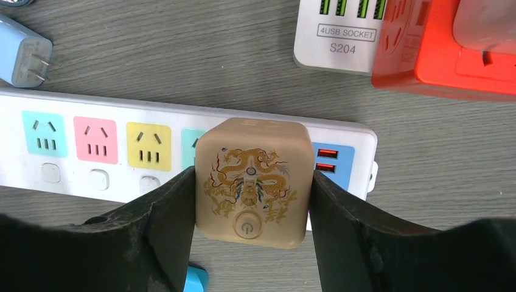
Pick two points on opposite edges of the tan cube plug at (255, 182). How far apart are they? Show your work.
Physical size ≈ 5.4 cm
Opposite edges: (196, 177), (310, 187)
Size in pixels = √((310 − 196)² + (187 − 177)²) = 114 px
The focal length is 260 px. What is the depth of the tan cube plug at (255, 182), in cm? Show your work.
Depth = focal length × physical size ÷ size in pixels = 260 × 5.4 ÷ 114 = 12.3 cm
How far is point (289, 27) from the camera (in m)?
0.186
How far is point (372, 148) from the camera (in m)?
0.170
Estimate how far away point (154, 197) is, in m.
0.100
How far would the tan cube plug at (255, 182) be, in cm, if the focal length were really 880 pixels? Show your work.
Depth = focal length × physical size ÷ size in pixels = 880 × 5.4 ÷ 114 = 41.7 cm
